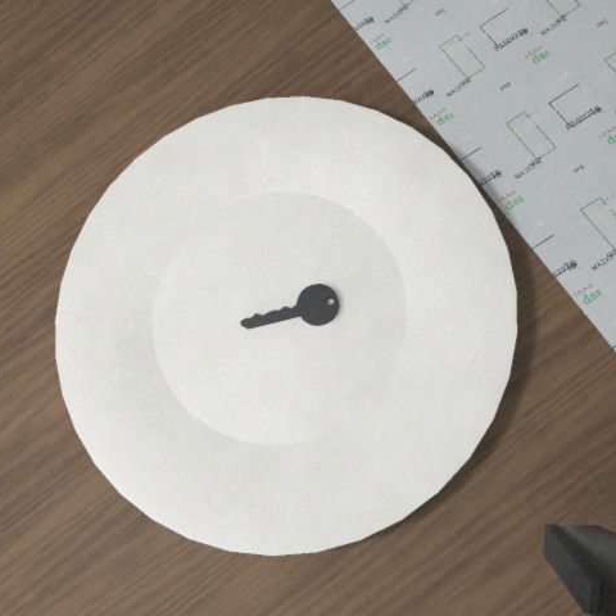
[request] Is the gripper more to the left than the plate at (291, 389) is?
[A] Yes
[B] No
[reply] A
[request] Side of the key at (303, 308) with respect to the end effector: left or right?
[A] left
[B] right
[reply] B
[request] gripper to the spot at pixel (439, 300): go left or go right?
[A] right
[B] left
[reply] A
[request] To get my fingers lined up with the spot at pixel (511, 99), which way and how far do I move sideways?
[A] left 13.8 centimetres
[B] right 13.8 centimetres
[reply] B
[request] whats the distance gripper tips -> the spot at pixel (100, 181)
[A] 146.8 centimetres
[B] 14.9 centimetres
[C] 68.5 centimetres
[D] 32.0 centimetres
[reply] D
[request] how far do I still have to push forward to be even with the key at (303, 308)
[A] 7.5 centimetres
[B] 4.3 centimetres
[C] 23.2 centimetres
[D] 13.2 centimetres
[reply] C
